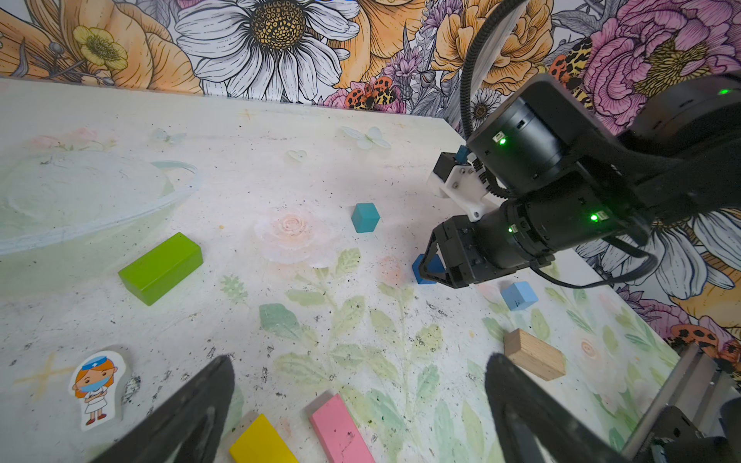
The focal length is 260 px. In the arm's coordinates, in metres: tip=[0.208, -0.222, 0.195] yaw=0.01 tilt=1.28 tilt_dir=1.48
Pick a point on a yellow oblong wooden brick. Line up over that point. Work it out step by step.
Yellow oblong wooden brick: pixel (261, 443)
Spot straight below the gripper: (291, 449)
Gap right in the picture ≈ -0.025 m
Gap up in the picture ≈ 0.002 m
Picture right, in the arm's axes = (cos(yaw), sin(yaw)) = (cos(0.01), sin(0.01)) = (1.000, 0.010)
Picture up, in the arm's axes = (-sin(yaw), cos(yaw)) = (-0.010, 1.000)
Move = gap right × picture right + gap up × picture up = -0.025 × (1.000, 0.010) + 0.002 × (-0.010, 1.000) = (-0.025, 0.002) m
Target = tip + move = (0.208, -0.222) + (-0.025, 0.002) = (0.183, -0.220) m
Distance to move = √((-0.025)² + 0.002²) = 0.025 m
Already lined up (within 0.02 m)? 0.025 ≥ 0.02, so no
